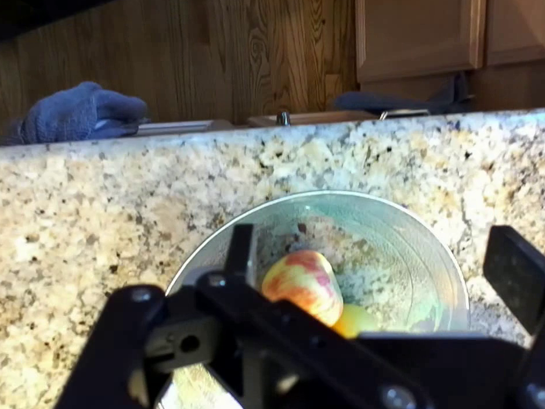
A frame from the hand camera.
Estimate the distance from the camera to the surface at <472, 286>. (Unit: mm) Roughly is fine. Just the number. 505
Tell me how far into the scene the surface at <453, 25> sits, measured from the camera. (Unit: mm) Roughly is fine. Just the number. 723
I wonder if the surface at <431, 38> is further away from the camera than the surface at <168, 24>. no
between the surface at <186, 16> and the surface at <75, 370> which is further from camera surface at <186, 16>
How much distance separates the camera from the surface at <397, 358>? (Unit: mm) Roughly is fine. Just the number. 88
Estimate the distance that separates the surface at <75, 370> and the surface at <397, 358>. (Unit: mm) Roughly is fine. Just the number. 65
